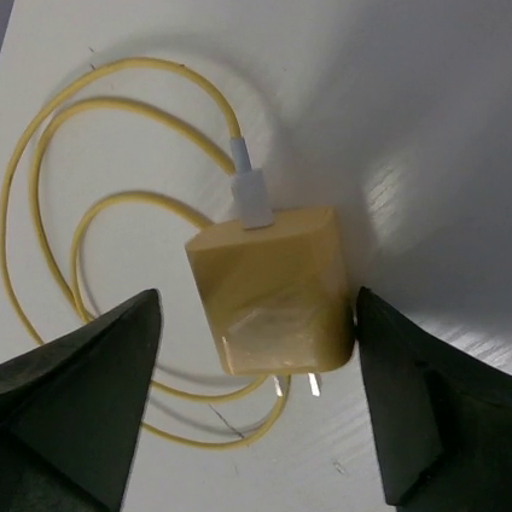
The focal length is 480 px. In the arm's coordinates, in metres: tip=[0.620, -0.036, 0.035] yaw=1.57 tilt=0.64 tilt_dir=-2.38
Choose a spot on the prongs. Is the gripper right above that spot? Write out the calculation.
Prongs: pixel (314, 384)
Going straight down, the gripper lands at: (257, 301)
Offset right in the picture: about 0.014 m
Offset up in the picture: about -0.039 m
Picture right, in the arm's axes = (cos(yaw), sin(yaw)) = (cos(1.57), sin(1.57)) = (0.001, 1.000)
Picture up, in the arm's axes = (-sin(yaw), cos(yaw)) = (-1.000, 0.001)
Move = offset right * picture right + offset up * picture up = 0.014 * (0.001, 1.000) + (-0.039) * (-1.000, 0.001) = (0.039, 0.014) m
New position = tip + move = (0.620, -0.036) + (0.039, 0.014) = (0.659, -0.022) m
Distance to move = sqrt(0.039^2 + 0.014^2) = 0.041 m
Lined up (within 0.02 m)? 0.041 >= 0.02, so no
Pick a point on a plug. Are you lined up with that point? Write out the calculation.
Plug: pixel (271, 288)
Going straight down, the gripper lands at: (257, 301)
Offset right in the picture: about 0.013 m
Offset up in the picture: about 0.016 m
Picture right, in the arm's axes = (cos(yaw), sin(yaw)) = (cos(1.57), sin(1.57)) = (0.001, 1.000)
Picture up, in the arm's axes = (-sin(yaw), cos(yaw)) = (-1.000, 0.001)
Move = offset right * picture right + offset up * picture up = 0.013 * (0.001, 1.000) + 0.016 * (-1.000, 0.001) = (-0.016, 0.013) m
New position = tip + move = (0.620, -0.036) + (-0.016, 0.013) = (0.604, -0.023) m
Distance to move = sqrt((-0.016)^2 + 0.013^2) = 0.021 m
Lined up (within 0.02 m)? 0.021 >= 0.02, so no
